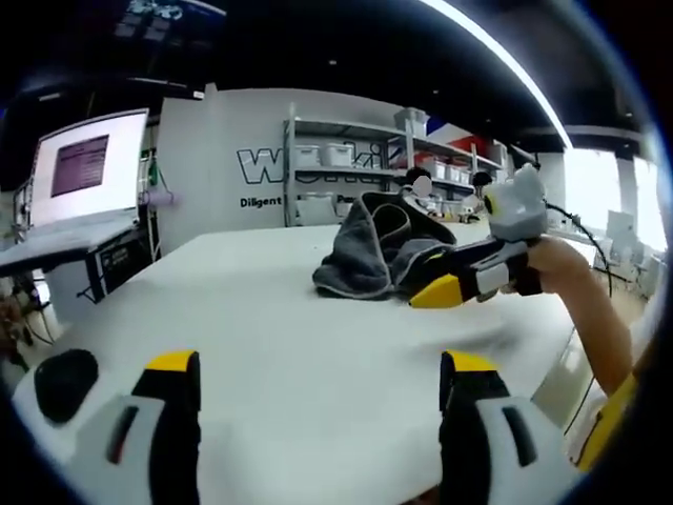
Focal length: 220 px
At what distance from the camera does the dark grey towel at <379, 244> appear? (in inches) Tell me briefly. Somewhere near 16.2 inches.
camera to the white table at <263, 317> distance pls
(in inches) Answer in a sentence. Its depth is about 12.2 inches.
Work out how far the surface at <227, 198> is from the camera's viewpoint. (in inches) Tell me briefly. Roughly 112.7 inches from the viewpoint.
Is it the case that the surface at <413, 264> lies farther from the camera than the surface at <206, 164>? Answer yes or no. no
